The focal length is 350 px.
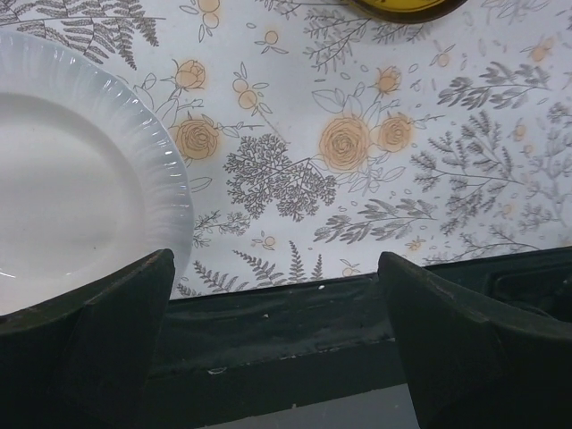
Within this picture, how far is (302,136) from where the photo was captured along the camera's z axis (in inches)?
9.79

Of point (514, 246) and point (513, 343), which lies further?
point (514, 246)

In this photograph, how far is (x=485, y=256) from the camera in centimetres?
32.3

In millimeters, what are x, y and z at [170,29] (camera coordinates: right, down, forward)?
(-66, -114, 210)

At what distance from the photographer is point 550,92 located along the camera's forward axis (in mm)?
292

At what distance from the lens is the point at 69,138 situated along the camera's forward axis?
0.665 ft

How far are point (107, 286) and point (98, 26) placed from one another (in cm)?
17.4

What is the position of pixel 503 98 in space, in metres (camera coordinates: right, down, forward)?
(0.183, -0.097, 0.282)

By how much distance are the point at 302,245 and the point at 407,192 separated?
0.314ft

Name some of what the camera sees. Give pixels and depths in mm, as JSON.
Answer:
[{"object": "plain white plate", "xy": [81, 179], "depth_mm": 213}]

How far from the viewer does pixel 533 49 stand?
0.276 m

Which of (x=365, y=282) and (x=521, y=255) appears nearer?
(x=365, y=282)

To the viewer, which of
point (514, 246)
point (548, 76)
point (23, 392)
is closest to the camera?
point (23, 392)

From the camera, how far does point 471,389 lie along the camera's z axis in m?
0.080

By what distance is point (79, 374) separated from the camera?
0.265 ft

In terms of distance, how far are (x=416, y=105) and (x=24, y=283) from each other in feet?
0.972

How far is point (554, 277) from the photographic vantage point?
34.7 cm

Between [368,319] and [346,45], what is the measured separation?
0.222m
